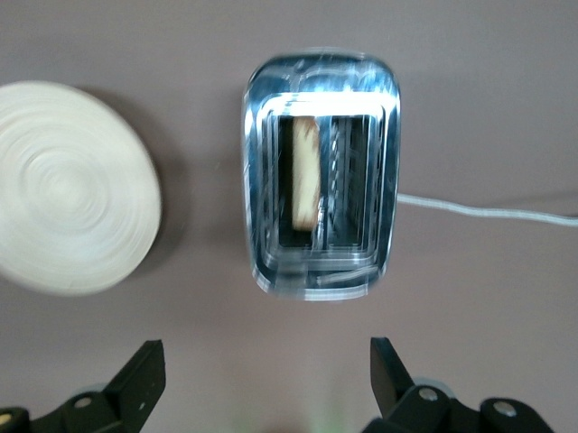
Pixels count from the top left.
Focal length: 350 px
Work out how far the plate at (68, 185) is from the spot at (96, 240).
9.1cm

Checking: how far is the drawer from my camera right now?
drawer not found

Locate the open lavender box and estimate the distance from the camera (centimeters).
open lavender box not found

